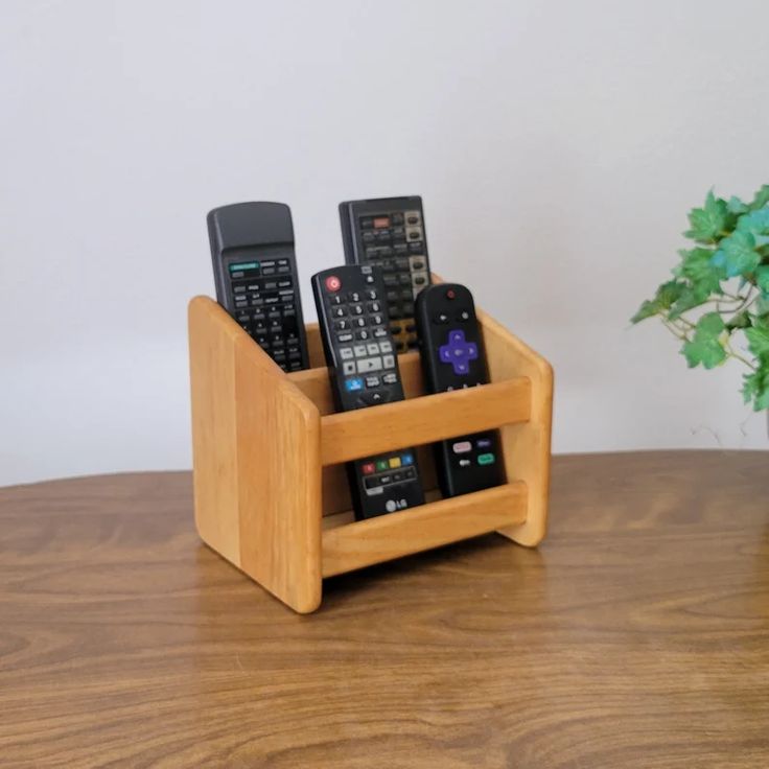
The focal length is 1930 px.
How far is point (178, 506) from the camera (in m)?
1.34
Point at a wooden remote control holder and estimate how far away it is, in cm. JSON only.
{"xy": [311, 447], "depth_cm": 113.6}
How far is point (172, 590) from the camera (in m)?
1.20
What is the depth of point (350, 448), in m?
1.18
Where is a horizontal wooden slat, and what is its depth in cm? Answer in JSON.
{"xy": [423, 419], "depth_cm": 120.4}
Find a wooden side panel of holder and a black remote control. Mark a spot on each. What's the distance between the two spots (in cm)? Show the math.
Wooden side panel of holder: pixel (255, 460), depth ≈ 118.0 cm
Black remote control: pixel (365, 380), depth ≈ 121.3 cm
Offset across the image ≈ 8.2 cm
Depth offset = 121.3 − 118.0 = 3.3 cm
Total distance = √(offset across the image² + depth offset²) = √(8.2² + 3.3²) = 8.8 cm
